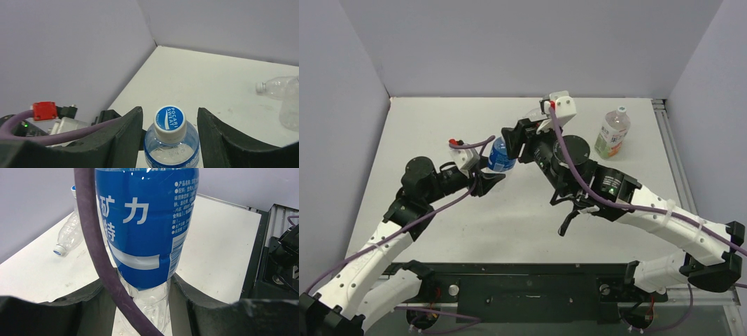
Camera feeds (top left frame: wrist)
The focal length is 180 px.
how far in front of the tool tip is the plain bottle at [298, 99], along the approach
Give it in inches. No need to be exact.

Roughly 7 in.

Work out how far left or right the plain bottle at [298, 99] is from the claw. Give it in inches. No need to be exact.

Right 12 in.

